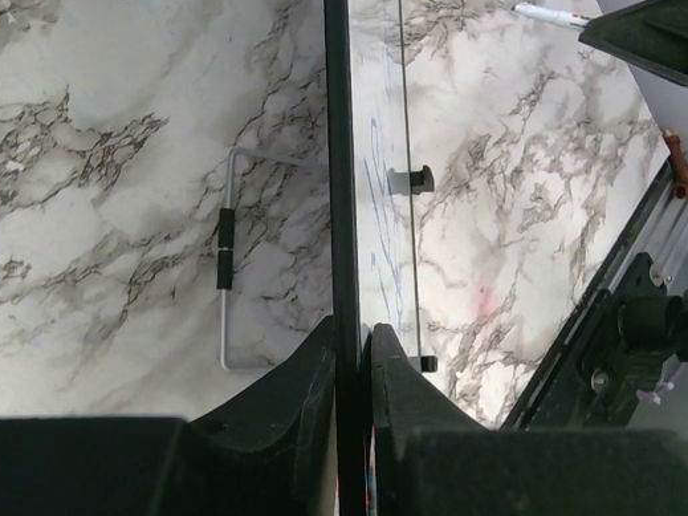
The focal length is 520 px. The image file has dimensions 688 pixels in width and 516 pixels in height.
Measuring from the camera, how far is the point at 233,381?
35.2 cm

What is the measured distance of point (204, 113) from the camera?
1.192ft

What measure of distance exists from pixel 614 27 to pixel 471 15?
0.216 meters

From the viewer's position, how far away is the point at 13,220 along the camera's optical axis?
0.984ft

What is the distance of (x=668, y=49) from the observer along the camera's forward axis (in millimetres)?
320

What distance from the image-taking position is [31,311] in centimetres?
29.9

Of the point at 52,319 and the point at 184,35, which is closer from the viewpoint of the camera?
the point at 52,319

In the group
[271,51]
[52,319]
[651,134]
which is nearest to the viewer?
[52,319]

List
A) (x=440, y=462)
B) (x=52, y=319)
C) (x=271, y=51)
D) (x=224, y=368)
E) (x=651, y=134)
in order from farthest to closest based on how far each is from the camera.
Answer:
(x=651, y=134)
(x=271, y=51)
(x=224, y=368)
(x=52, y=319)
(x=440, y=462)

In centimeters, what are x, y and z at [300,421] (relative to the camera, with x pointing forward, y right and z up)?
(8.1, -0.7, -2.5)

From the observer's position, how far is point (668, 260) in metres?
0.661

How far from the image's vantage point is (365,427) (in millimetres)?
109

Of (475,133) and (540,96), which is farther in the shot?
(540,96)

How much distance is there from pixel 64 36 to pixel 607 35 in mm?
341

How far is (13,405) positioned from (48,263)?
0.079 metres

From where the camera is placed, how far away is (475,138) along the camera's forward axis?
1.635ft

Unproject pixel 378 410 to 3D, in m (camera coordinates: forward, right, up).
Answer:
(0.085, 0.006, -0.025)

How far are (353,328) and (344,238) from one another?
0.020 meters

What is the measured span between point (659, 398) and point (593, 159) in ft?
0.984

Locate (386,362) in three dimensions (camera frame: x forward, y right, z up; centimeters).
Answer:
(10.9, 0.9, -2.2)

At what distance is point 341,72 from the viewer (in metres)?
0.122

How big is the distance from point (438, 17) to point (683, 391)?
553 millimetres

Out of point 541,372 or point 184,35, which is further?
point 541,372
